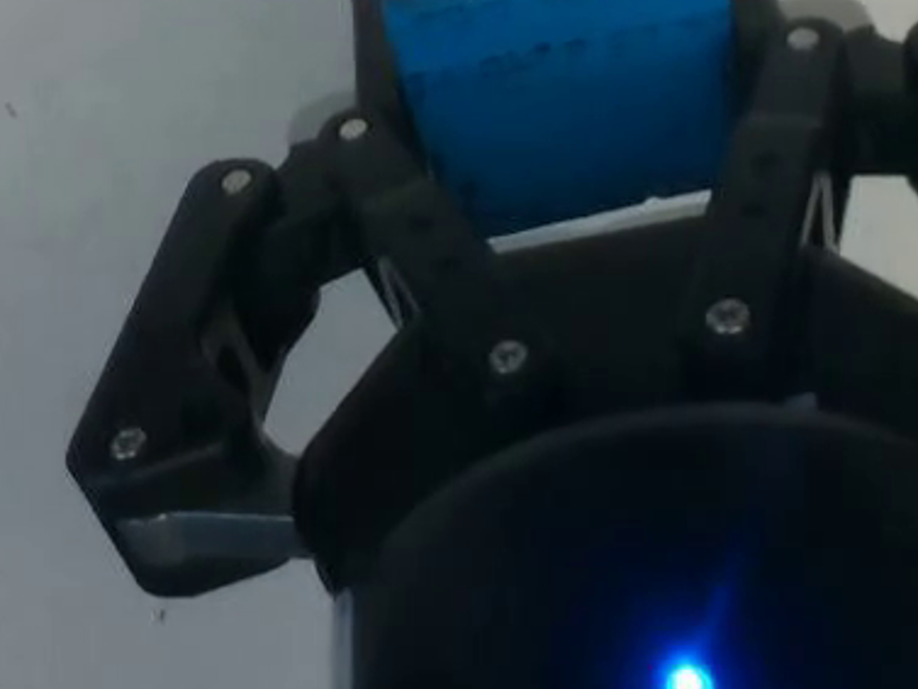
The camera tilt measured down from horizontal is 50°.
